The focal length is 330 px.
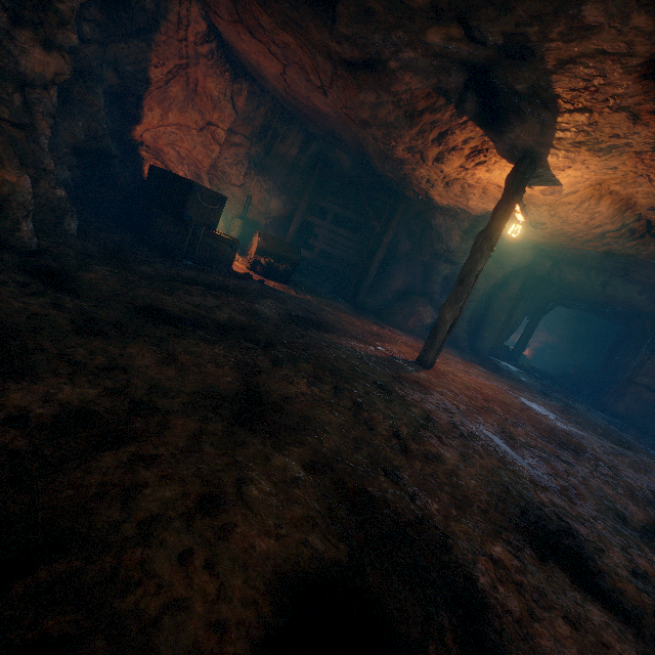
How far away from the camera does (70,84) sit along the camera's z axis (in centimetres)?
660

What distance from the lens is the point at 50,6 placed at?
428cm

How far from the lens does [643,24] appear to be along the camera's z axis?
318 centimetres

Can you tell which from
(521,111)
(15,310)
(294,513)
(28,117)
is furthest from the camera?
(521,111)

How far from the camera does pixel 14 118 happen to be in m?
4.75

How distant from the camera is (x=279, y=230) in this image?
13.8 meters

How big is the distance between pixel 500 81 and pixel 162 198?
291 inches

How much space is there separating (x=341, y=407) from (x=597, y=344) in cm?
2509

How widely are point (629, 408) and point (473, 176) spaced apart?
11.7 metres

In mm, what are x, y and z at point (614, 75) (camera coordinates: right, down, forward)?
(3489, -3066, 3980)

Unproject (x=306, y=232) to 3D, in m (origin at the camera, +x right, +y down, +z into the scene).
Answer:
(-0.94, -4.22, 14.61)

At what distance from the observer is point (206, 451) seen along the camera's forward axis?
2.05 metres

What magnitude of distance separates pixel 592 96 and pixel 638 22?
5.05 feet

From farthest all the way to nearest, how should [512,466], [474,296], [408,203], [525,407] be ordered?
[474,296] → [408,203] → [525,407] → [512,466]

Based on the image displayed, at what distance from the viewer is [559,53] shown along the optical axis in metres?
3.97

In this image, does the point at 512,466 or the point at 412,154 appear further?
the point at 412,154

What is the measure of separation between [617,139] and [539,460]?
5264mm

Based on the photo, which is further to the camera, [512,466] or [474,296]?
[474,296]

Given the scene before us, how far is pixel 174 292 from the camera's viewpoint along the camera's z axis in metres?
4.74

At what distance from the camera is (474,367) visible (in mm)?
10195

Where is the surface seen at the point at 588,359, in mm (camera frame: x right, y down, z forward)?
(17179, 2118, 21516)

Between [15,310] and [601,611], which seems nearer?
[601,611]

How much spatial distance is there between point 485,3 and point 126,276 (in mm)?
5532
